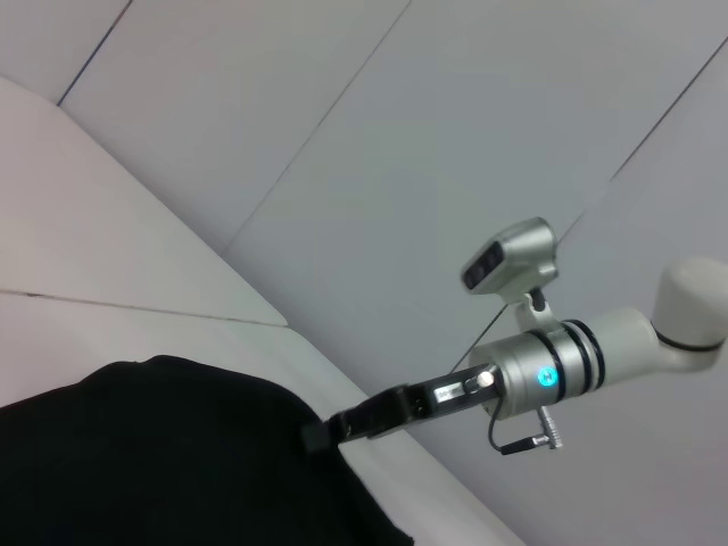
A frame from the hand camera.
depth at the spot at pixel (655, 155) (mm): 853
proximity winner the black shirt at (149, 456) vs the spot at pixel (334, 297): black shirt at (149, 456)
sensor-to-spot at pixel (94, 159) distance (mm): 1006
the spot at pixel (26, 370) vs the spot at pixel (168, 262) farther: spot at pixel (168, 262)
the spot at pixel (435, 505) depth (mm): 726
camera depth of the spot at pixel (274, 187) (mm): 1014
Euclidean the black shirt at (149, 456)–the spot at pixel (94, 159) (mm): 711
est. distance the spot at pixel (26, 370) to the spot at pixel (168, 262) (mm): 398
